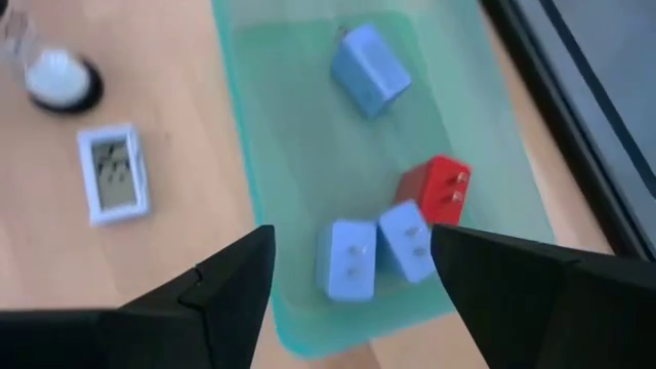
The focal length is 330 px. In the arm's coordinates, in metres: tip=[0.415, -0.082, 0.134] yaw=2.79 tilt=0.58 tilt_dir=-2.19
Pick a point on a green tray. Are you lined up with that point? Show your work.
Green tray: at (326, 158)
Where the gripper would land: (308, 246)
Error right in the picture ~ 0.013 m
Error up in the picture ~ 0.069 m
Picture right, in the arm's axes = (cos(yaw), sin(yaw)) = (cos(2.79), sin(2.79)) = (-0.939, 0.344)
Picture up, in the arm's axes = (-sin(yaw), cos(yaw)) = (-0.344, -0.939)
Move = error right * picture right + error up * picture up = 0.013 * (-0.939, 0.344) + 0.069 * (-0.344, -0.939) = (-0.036, -0.060) m
Target = tip + move = (0.415, -0.082) + (-0.036, -0.060) = (0.379, -0.142) m
Distance to move = sqrt((-0.036)**2 + (-0.060)**2) = 0.070 m
Lined up (within 0.02 m)? 0.070 >= 0.02, so no
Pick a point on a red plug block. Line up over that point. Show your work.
Red plug block: at (434, 183)
Where the gripper would land: (308, 246)
Error right in the picture ~ 0.076 m
Error up in the picture ~ 0.040 m
Picture right, in the arm's axes = (cos(yaw), sin(yaw)) = (cos(2.79), sin(2.79)) = (-0.939, 0.344)
Picture up, in the arm's axes = (-sin(yaw), cos(yaw)) = (-0.344, -0.939)
Move = error right * picture right + error up * picture up = 0.076 * (-0.939, 0.344) + 0.040 * (-0.344, -0.939) = (-0.085, -0.011) m
Target = tip + move = (0.415, -0.082) + (-0.085, -0.011) = (0.330, -0.093) m
Distance to move = sqrt((-0.085)**2 + (-0.011)**2) = 0.086 m
Lined up before moving (within 0.02 m)? 0.086 >= 0.02, so no
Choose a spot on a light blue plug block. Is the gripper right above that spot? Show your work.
Light blue plug block: at (370, 73)
Where the gripper would land: (308, 246)
Error right in the picture ~ 0.038 m
Error up in the picture ~ 0.120 m
Picture right, in the arm's axes = (cos(yaw), sin(yaw)) = (cos(2.79), sin(2.79)) = (-0.939, 0.344)
Picture up, in the arm's axes = (-sin(yaw), cos(yaw)) = (-0.344, -0.939)
Move = error right * picture right + error up * picture up = 0.038 * (-0.939, 0.344) + 0.120 * (-0.344, -0.939) = (-0.077, -0.100) m
Target = tip + move = (0.415, -0.082) + (-0.077, -0.100) = (0.338, -0.182) m
Distance to move = sqrt((-0.077)**2 + (-0.100)**2) = 0.126 m
Lined up (within 0.02 m)? 0.126 >= 0.02, so no
